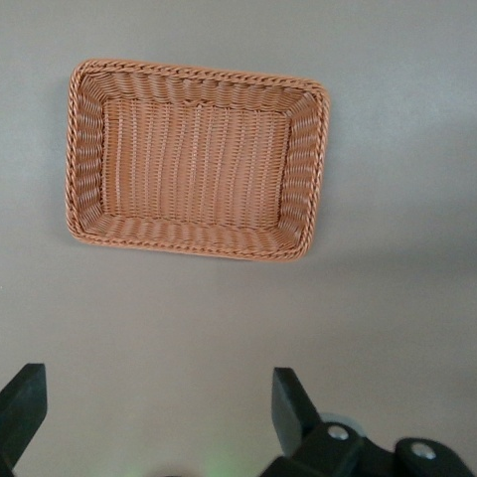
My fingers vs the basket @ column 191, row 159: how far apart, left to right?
Right: 0.020 m
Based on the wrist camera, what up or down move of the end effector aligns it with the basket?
Up: 0.142 m
